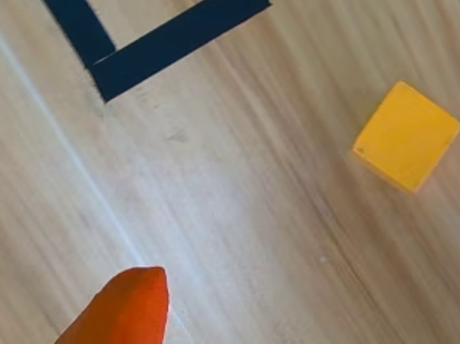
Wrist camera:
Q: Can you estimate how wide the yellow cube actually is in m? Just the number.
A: 0.039
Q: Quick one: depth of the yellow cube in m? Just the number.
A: 0.289
